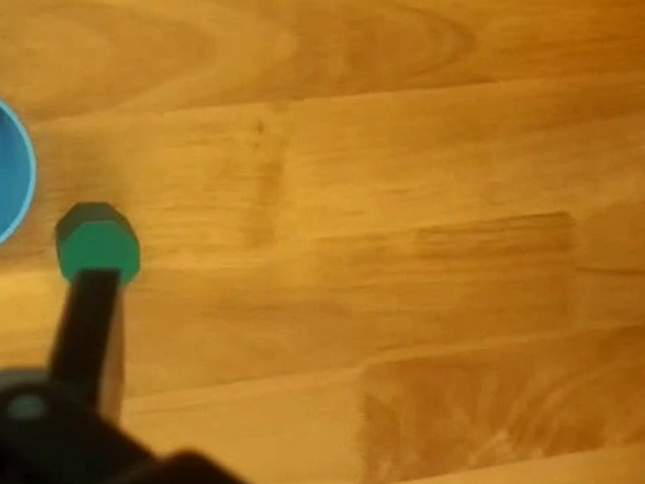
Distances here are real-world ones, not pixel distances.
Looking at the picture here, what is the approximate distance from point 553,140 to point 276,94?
0.533 feet

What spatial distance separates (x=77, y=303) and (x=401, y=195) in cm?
42.9

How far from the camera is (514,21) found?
0.554 metres

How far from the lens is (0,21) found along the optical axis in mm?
468

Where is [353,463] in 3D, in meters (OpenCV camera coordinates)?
(0.016, 0.126, 0.598)

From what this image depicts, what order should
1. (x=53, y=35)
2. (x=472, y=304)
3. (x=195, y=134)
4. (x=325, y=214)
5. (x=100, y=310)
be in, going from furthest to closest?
(x=472, y=304)
(x=325, y=214)
(x=195, y=134)
(x=53, y=35)
(x=100, y=310)

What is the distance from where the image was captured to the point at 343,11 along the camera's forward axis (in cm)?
52.2

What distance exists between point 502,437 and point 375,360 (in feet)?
0.325

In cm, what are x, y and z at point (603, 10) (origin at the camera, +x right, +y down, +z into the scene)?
(15.1, -12.6, 56.9)

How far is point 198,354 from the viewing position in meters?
0.549

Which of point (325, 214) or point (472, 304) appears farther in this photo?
point (472, 304)

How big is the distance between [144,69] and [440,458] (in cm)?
28.9

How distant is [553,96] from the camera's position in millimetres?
574

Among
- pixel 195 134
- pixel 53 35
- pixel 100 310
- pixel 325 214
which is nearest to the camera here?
pixel 100 310

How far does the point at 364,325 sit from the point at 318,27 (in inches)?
6.59

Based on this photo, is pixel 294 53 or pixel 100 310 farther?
pixel 294 53

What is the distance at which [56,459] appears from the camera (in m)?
0.105

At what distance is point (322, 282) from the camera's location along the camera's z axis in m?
0.560

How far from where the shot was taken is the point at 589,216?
1.979 ft

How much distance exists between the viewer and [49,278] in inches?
20.08

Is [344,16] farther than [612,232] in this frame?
No

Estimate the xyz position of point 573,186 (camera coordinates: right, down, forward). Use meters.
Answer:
(0.139, -0.032, 0.594)

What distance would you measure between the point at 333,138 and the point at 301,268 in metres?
0.072
